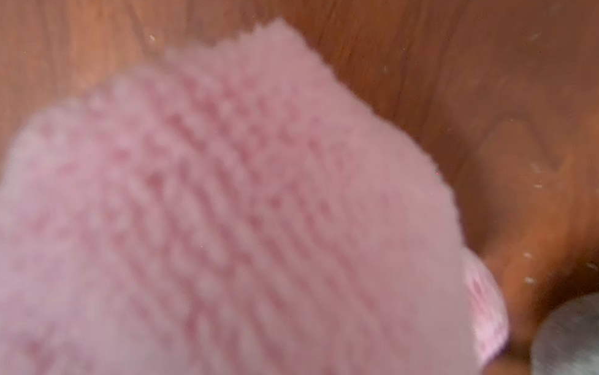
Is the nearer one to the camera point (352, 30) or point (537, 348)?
point (352, 30)

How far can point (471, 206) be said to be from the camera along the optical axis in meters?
0.127

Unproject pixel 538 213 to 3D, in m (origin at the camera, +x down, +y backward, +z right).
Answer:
(0.006, -0.126, 0.070)

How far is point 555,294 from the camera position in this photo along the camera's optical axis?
13.9 cm

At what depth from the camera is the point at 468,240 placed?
133 millimetres

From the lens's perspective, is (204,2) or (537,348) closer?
(204,2)

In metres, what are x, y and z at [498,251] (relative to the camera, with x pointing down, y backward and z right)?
(0.017, -0.134, 0.061)

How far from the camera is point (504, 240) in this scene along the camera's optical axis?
0.131 meters

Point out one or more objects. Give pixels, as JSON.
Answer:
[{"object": "cloth", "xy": [197, 261]}]

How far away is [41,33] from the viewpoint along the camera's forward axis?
0.115 meters

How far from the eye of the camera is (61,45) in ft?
0.379

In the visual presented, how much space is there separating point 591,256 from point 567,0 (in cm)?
7.3

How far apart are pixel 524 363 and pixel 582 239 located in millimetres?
49

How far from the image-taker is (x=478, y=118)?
0.113m

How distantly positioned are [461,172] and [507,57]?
0.107 feet

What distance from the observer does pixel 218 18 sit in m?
0.107
